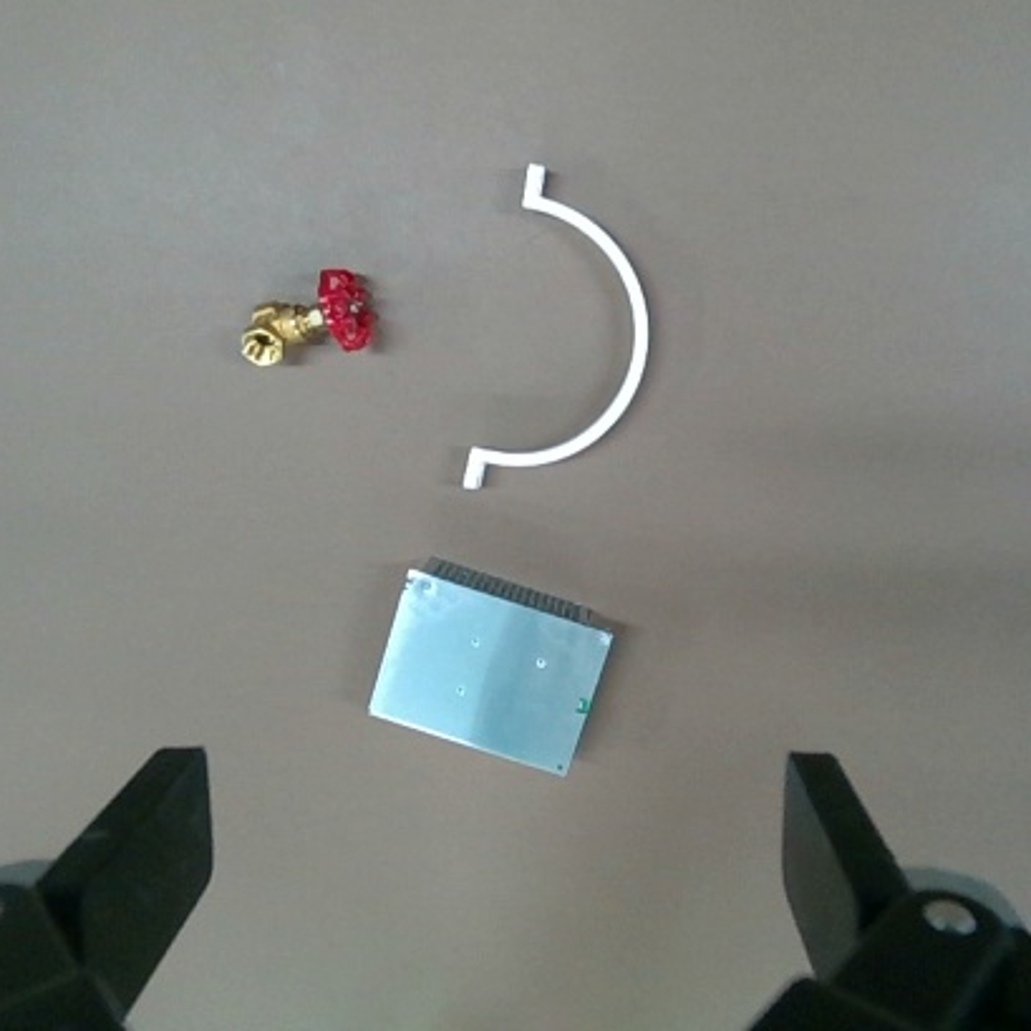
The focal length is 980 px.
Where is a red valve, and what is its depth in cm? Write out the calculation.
Location: (344, 298)
Endpoints: (337, 270), (356, 348)
Apparent size = sqrt((356 - 337)^2 + (348 - 270)^2) = 80 px
Physical size ≈ 4.7 cm
Depth = focal length * physical size / apparent size = 980 * 4.7 / 80 = 57.6 cm
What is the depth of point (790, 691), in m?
0.629
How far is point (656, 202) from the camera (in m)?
0.591
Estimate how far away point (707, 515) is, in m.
0.616
